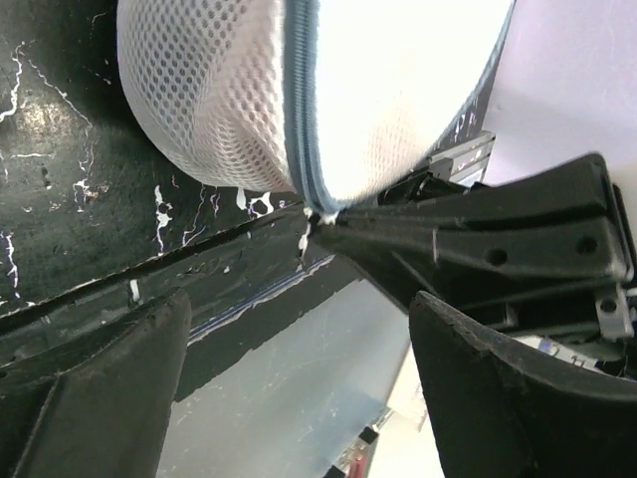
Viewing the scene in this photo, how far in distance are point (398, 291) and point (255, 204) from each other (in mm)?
139

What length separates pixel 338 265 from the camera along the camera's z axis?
458 millimetres

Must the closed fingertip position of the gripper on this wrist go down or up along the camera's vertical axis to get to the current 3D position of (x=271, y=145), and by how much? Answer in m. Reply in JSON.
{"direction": "up", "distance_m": 0.052}

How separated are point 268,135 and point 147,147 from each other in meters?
0.11

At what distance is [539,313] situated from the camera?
0.654ft

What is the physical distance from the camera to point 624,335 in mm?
171

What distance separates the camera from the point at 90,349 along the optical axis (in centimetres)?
8.8

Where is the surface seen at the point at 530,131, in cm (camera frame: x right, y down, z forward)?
(34.4, -17.4, 70.7)

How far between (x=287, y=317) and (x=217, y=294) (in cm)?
10.8

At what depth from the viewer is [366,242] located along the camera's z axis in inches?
7.67

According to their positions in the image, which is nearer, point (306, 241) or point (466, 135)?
point (306, 241)

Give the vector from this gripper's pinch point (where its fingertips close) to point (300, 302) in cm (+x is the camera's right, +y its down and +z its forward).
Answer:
(-1.1, 4.2, 26.9)

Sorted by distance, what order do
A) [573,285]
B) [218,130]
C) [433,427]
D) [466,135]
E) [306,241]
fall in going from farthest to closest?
[466,135]
[306,241]
[573,285]
[218,130]
[433,427]

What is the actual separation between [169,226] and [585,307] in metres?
0.22

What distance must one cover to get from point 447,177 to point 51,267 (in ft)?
1.73

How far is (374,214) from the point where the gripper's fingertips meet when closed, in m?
0.07

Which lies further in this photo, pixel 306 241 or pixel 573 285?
pixel 306 241

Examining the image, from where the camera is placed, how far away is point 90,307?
0.766 feet

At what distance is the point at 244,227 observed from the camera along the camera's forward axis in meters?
0.32

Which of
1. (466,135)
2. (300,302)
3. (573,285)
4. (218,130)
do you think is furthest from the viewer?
(466,135)

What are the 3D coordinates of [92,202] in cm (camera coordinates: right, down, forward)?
(-11.4, -1.8, 21.1)

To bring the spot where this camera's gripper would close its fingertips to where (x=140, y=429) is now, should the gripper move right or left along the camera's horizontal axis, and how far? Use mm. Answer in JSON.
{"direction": "left", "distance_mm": 36}

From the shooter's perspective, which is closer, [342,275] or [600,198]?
[600,198]

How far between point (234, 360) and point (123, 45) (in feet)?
0.88

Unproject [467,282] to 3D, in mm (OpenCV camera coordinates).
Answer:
(68, 20, 200)

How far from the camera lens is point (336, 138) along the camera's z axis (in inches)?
6.29

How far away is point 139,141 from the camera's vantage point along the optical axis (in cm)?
22.1
